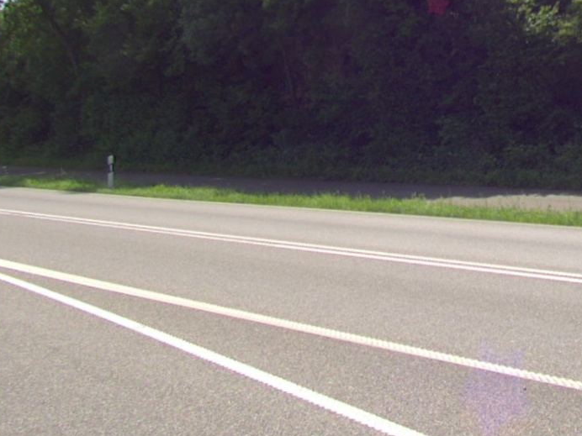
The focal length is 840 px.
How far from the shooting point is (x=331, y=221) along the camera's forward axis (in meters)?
14.7

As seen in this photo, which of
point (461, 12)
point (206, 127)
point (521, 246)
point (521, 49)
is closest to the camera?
point (521, 246)

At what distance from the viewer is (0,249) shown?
1229cm

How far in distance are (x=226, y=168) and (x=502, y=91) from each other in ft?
42.6

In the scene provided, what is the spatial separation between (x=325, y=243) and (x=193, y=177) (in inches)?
893

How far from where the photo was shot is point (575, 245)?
34.2 ft

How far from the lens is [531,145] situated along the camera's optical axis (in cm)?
2307

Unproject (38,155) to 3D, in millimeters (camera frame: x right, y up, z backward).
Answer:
(-13699, 3457, -48850)

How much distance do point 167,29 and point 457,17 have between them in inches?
572

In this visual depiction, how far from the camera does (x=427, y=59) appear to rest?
2563cm

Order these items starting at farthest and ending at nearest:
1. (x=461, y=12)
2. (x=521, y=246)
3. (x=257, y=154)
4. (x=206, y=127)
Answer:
(x=206, y=127) > (x=257, y=154) > (x=461, y=12) > (x=521, y=246)

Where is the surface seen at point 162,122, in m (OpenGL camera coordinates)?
(-5.41, 4.05, -37.13)

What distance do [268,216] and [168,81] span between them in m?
22.7

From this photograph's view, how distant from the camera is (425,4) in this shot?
24238mm

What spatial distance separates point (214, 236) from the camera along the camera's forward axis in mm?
13062

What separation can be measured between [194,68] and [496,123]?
15.4 m

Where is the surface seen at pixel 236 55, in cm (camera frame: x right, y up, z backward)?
(-217, 638, -3407)

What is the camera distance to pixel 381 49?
25.8 m

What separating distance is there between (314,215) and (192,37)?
53.6ft

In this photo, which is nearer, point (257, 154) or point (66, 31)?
point (257, 154)

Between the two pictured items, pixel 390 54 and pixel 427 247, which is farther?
pixel 390 54

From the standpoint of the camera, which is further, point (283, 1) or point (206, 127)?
point (206, 127)

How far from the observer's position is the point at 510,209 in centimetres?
1648
